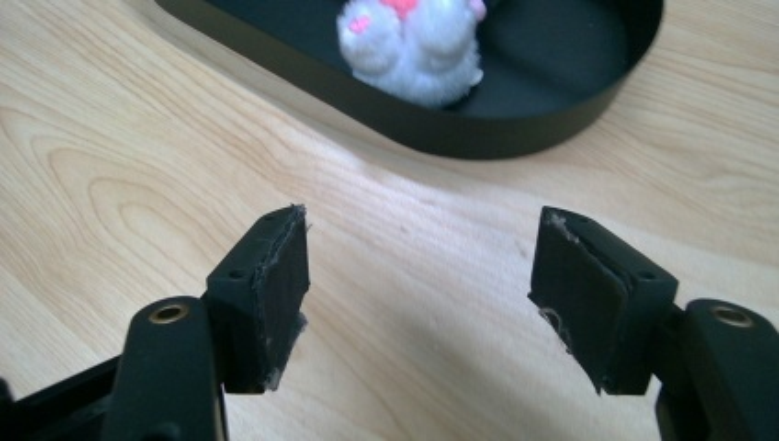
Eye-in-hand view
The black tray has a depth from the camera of 7 in.
